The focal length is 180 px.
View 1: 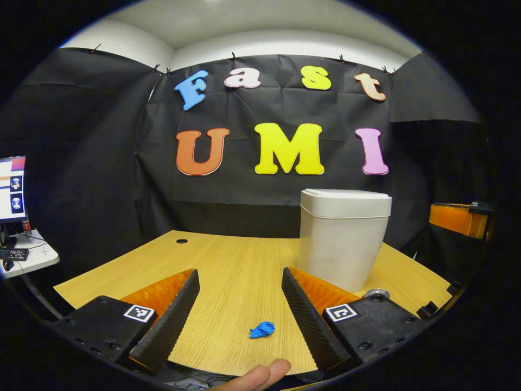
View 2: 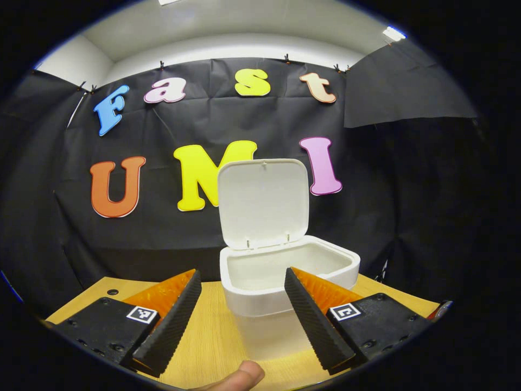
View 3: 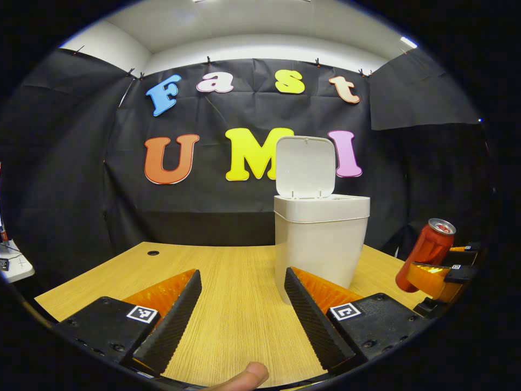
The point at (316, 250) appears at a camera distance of 319 mm.
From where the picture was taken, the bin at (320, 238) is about 318 mm away.
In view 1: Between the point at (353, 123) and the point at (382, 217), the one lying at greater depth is the point at (353, 123).
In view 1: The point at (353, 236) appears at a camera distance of 325 mm.
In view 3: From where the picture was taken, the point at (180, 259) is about 571 mm away.
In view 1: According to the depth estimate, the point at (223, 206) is 855 mm from the camera.
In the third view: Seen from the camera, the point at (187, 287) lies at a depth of 108 mm.
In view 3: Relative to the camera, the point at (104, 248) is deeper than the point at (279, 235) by 224 mm.
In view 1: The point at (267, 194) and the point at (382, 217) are 601 mm apart.
